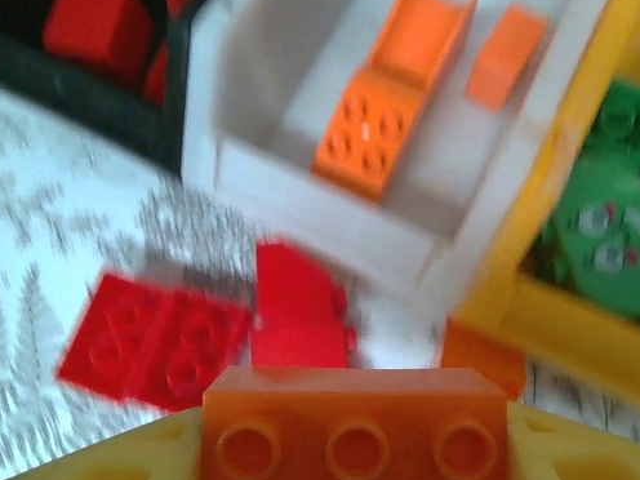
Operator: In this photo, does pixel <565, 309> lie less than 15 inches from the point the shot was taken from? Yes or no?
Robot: yes
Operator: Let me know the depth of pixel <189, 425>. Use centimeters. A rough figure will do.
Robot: roughly 8 centimeters
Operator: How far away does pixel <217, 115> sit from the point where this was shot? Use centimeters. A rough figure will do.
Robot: roughly 19 centimeters
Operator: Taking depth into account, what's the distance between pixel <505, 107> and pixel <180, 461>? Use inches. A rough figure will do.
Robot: roughly 8 inches
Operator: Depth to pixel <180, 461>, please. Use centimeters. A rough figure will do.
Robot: roughly 7 centimeters
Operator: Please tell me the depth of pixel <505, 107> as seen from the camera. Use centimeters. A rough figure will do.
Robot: roughly 23 centimeters
